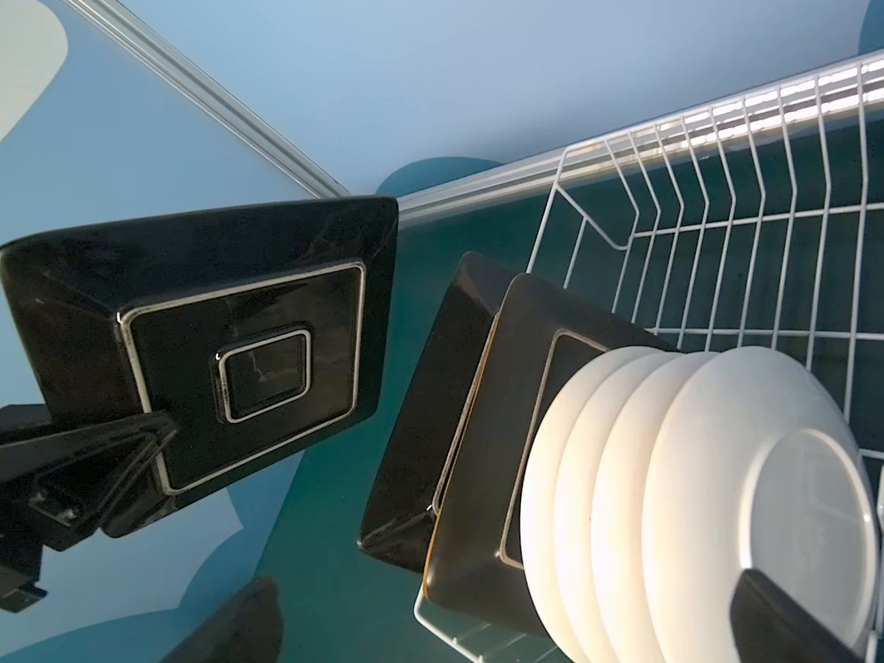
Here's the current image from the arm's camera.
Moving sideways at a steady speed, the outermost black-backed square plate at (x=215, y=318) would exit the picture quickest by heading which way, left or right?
left
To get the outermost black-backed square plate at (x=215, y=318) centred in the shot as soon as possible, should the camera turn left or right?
left
